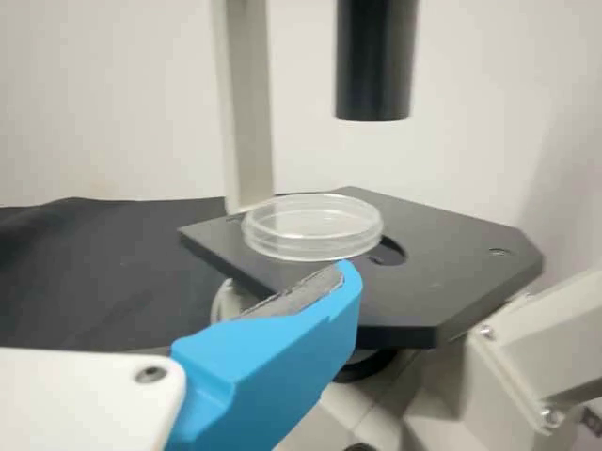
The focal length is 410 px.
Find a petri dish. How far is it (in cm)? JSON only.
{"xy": [312, 224], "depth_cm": 28.6}
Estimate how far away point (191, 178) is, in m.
1.037
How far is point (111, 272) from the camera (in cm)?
63.4
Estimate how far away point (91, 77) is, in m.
0.933
